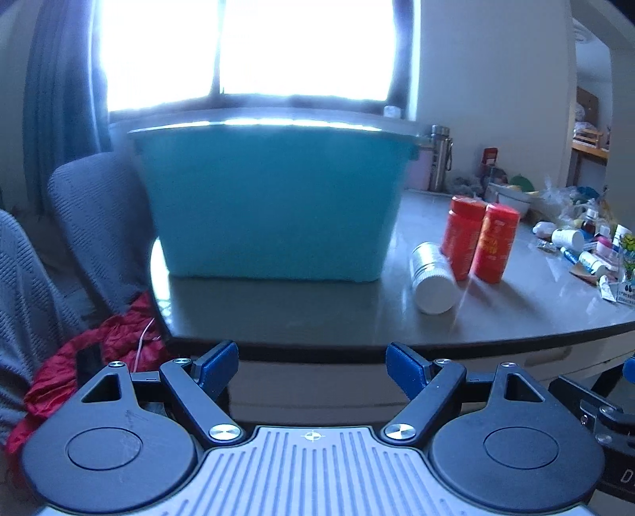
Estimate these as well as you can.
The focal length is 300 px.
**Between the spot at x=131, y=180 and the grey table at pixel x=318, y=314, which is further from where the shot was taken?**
The spot at x=131, y=180

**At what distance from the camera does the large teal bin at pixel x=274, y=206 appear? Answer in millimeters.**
About 301 mm

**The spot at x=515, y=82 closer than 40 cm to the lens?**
No

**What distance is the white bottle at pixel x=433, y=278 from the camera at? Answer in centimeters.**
About 28.8 cm

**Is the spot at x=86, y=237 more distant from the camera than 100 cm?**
No

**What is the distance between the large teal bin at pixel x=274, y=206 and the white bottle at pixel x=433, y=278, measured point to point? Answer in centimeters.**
About 17.8 cm

